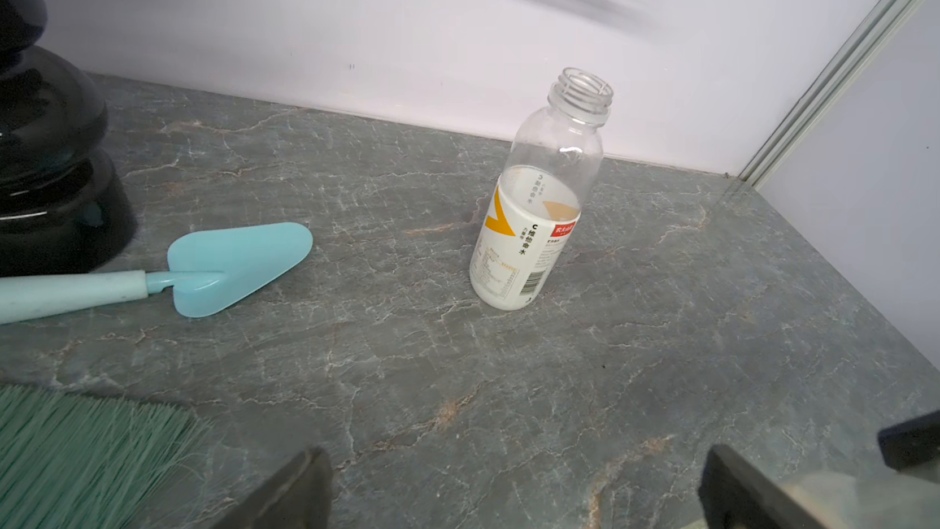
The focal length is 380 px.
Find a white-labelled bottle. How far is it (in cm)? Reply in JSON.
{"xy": [554, 161], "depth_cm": 25.0}
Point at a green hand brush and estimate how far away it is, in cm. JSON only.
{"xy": [64, 458], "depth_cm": 18.1}
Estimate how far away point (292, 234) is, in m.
0.293
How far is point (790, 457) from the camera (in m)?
0.334
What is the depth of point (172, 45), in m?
0.411
